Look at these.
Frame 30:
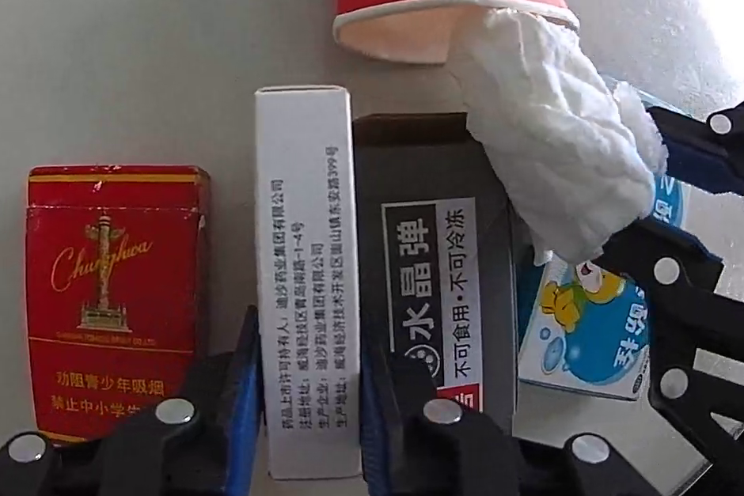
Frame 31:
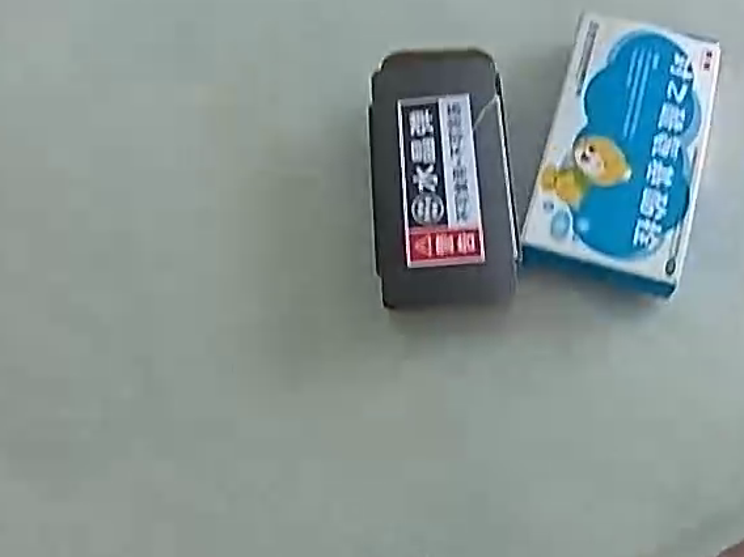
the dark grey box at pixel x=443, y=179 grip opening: 5.3 cm
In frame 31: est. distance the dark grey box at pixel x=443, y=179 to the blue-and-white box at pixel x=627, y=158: 7.2 cm
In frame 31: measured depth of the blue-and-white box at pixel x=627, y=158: 29.6 cm
